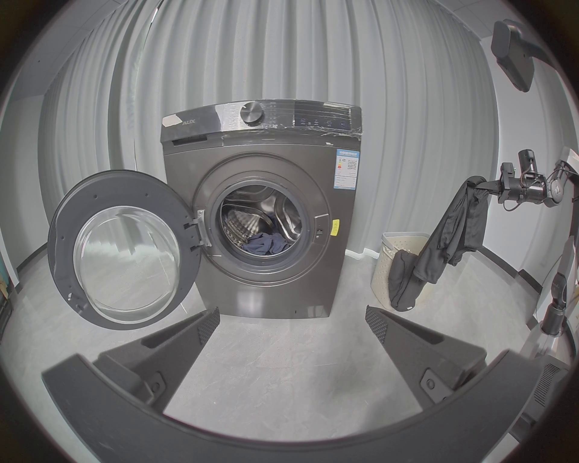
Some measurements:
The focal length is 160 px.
The estimated depth of the surface at 400,263 from the camera is 57.3 centimeters.
From the viewpoint of this photo, the surface at 290,298 is 61.0 centimeters away.
In this image, the depth of the surface at 289,302 is roughly 62.0 centimeters.
Straight-line distance, the surface at 380,103 to the surface at 383,185: 56.3 centimeters.
The image puts the surface at 383,185 at a depth of 101.1 centimeters.
Along the optical axis, the surface at 380,103 is offset behind the surface at 264,267 by 18.2 centimeters.
Going straight from the surface at 264,267 to the surface at 289,302 covers 20.6 centimeters.
